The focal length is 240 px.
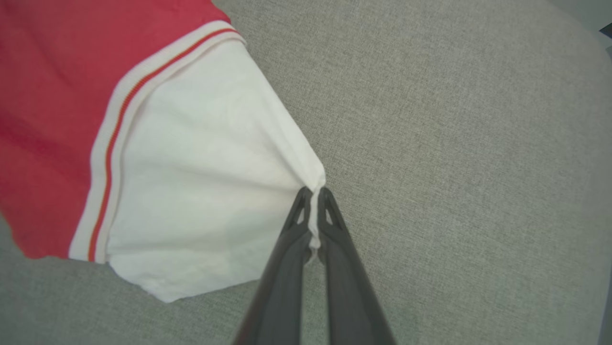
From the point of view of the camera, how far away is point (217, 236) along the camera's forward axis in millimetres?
129

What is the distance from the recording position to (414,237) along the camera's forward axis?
15.5 cm

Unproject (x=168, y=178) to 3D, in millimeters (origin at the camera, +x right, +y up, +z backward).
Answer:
(-75, -4, -128)

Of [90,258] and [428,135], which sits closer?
[90,258]

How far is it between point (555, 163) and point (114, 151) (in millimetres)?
316

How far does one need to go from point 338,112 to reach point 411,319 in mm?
145

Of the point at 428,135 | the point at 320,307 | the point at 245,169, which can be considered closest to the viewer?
the point at 245,169

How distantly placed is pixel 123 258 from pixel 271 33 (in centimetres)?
17.4

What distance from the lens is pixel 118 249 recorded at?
0.131 meters

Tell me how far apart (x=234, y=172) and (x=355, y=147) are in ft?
0.271

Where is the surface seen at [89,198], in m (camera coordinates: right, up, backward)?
(-0.120, -0.015, -0.127)

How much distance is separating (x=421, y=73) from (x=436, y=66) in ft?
0.051

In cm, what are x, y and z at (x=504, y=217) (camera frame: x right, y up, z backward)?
(14.6, -3.3, -16.7)

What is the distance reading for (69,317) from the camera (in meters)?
0.134

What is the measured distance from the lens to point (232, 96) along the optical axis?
12.7 centimetres

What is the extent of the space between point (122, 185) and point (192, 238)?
5.1 cm

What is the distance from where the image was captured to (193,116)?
0.414 ft

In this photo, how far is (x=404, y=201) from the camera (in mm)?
158

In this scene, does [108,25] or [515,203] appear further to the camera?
[515,203]

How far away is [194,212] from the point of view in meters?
0.128

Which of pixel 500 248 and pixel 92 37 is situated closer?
pixel 92 37

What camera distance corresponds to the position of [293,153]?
116mm

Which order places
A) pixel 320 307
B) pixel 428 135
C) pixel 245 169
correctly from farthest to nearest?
pixel 428 135 → pixel 320 307 → pixel 245 169
